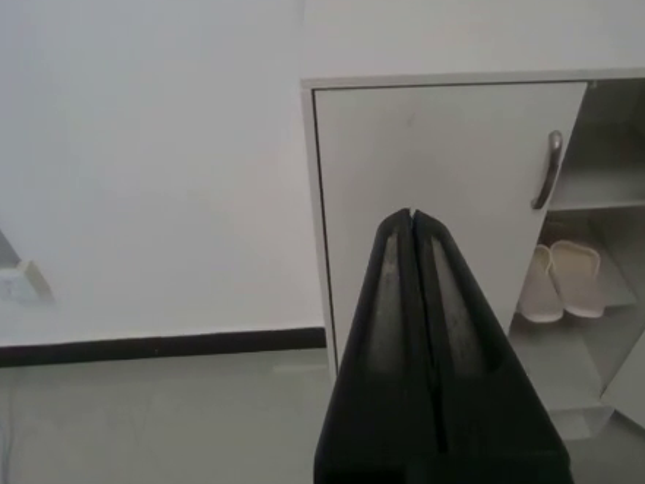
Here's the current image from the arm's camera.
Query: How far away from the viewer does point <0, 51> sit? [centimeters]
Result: 60 centimeters.
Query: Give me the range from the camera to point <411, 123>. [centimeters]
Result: 37 centimeters.
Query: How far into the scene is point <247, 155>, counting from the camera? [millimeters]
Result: 697 millimeters.
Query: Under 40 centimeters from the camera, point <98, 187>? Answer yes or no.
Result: No.
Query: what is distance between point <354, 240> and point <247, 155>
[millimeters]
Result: 306 millimeters.
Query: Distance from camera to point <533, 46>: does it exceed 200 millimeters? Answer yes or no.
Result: Yes.
